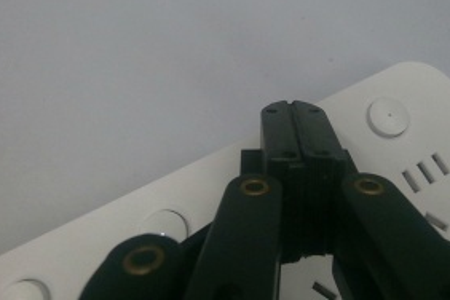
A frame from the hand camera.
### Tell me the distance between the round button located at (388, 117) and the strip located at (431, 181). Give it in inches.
Best guess: 1.0 in.

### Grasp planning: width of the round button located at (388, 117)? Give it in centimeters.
Just about 1.5 cm.

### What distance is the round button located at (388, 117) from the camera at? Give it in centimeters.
About 12.3 cm from the camera.

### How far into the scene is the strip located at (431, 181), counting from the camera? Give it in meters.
Roughly 0.115 m.

